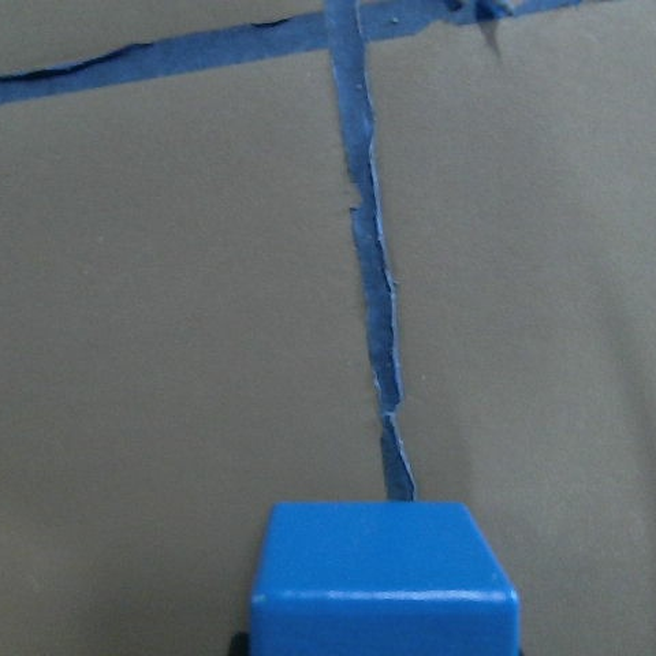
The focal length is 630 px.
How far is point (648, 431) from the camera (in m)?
0.171
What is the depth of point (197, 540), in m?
0.182
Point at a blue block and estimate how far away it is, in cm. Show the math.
Pixel: (358, 580)
Edge pixels: (257, 578), (507, 578)
Apparent size = 507 - 257 = 250 px
Physical size ~ 4.6 cm
Distance from the camera = focal length * physical size / apparent size = 630 * 4.6 / 250 = 11.6 cm
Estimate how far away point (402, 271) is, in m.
0.173
